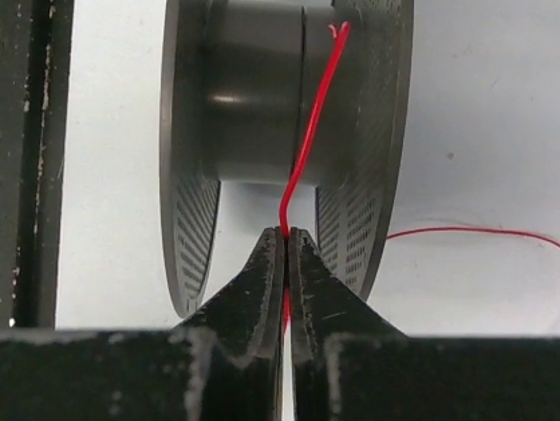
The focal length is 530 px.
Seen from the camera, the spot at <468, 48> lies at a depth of 13.3 inches.
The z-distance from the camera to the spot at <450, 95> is 13.4 inches.
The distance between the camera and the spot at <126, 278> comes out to 13.4 inches.
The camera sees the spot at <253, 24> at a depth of 8.1 inches.
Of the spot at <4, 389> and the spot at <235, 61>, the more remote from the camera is the spot at <235, 61>.
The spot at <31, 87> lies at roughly 13.1 inches from the camera.
